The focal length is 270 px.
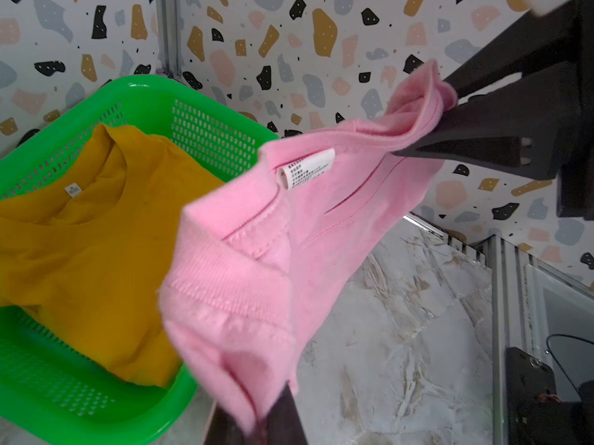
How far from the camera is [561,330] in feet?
1.666

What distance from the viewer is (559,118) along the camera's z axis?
113 mm

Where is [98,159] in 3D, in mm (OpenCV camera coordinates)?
(-237, -71, 303)

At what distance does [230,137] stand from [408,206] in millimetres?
260

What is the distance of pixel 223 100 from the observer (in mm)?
573

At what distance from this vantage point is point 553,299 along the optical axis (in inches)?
21.40

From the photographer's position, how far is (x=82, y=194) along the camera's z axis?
0.283 metres

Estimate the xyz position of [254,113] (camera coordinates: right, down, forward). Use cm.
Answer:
(-9.2, -21.1, 57.5)

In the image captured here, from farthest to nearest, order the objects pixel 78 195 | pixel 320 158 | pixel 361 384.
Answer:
pixel 361 384, pixel 78 195, pixel 320 158

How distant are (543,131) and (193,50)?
0.566 meters

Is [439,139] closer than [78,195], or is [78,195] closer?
[439,139]

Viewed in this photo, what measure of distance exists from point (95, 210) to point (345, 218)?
0.276 m

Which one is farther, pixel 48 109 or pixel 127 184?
pixel 48 109

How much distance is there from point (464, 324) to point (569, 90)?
16.64 inches

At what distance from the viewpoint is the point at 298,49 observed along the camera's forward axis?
0.476 m

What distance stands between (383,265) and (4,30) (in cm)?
57.6

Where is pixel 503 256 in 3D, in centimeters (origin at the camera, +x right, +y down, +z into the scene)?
(37.2, 6.0, 55.8)

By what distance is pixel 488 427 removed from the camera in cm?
38.0

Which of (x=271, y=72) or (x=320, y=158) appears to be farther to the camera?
(x=271, y=72)

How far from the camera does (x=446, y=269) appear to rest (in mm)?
503

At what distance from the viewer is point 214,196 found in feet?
0.281

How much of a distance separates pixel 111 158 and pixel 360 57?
0.393 m

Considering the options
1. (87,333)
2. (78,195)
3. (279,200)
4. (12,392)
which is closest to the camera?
(279,200)
